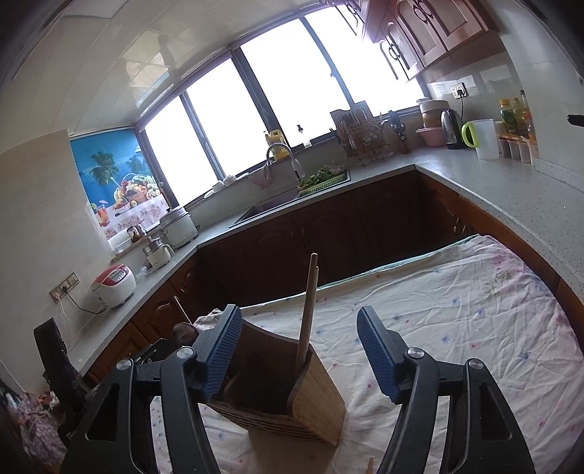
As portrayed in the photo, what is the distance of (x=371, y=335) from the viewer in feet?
0.32

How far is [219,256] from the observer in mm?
1430

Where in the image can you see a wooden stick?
[307, 310]

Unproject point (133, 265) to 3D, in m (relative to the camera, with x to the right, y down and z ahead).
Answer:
(-1.268, 0.123, 1.404)

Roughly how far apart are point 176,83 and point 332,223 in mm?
2048

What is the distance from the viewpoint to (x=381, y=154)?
129.4cm

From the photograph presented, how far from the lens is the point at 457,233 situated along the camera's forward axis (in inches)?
25.52

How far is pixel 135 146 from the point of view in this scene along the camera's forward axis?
173.1cm

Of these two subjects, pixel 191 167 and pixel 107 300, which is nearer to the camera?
pixel 107 300

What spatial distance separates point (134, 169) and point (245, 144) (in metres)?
1.18

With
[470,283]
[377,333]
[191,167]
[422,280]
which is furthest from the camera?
[191,167]

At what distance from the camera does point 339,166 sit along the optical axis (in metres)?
1.44

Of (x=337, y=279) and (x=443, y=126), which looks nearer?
(x=443, y=126)

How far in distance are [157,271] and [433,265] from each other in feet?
5.00

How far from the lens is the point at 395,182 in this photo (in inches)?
39.60

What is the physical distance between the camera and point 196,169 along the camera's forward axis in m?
1.97

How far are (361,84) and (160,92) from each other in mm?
1916

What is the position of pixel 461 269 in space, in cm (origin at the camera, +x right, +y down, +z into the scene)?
(30.7, 3.6, 33.7)
